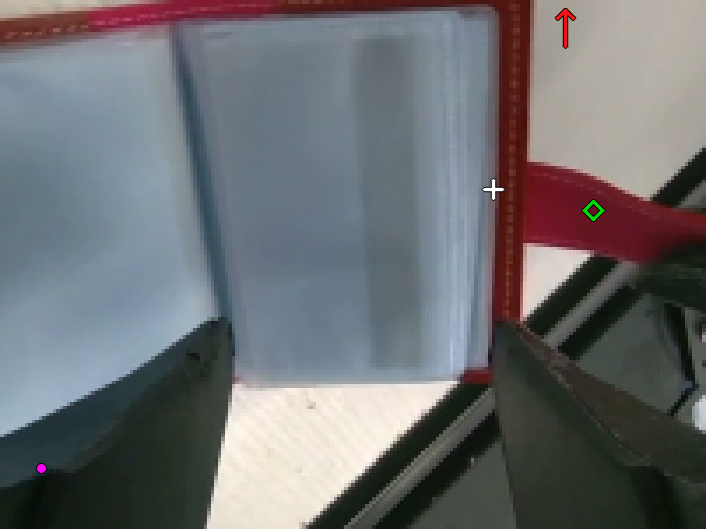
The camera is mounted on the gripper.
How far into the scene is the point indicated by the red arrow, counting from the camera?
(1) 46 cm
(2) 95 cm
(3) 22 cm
(3) 22 cm

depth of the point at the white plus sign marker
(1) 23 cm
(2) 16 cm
(2) 16 cm

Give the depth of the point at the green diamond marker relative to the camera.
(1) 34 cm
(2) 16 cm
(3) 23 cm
(2) 16 cm

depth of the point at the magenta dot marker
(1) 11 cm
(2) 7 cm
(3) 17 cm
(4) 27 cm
(2) 7 cm

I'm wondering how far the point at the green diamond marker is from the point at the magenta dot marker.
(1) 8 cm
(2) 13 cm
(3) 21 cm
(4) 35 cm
(2) 13 cm

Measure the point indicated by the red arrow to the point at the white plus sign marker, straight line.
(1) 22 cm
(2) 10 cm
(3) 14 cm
(2) 10 cm

